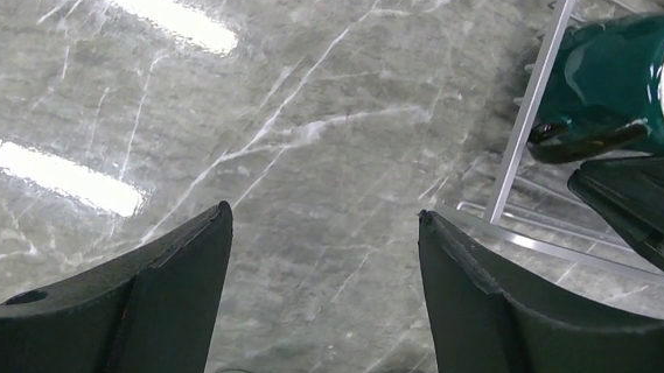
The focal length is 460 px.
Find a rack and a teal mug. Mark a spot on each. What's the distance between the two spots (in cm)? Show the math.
Rack: pixel (529, 210), depth ≈ 38.6 cm
Teal mug: pixel (633, 79), depth ≈ 25.1 cm
Gap across the image ≈ 8.6 cm
Depth gap = 38.6 - 25.1 = 13.5 cm
Total distance = sqrt(gap across the image^2 + depth gap^2) = sqrt(8.6^2 + 13.5^2) = 16.0 cm
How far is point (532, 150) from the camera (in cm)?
30.7
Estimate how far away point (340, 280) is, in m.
0.35
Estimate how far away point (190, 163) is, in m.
0.30
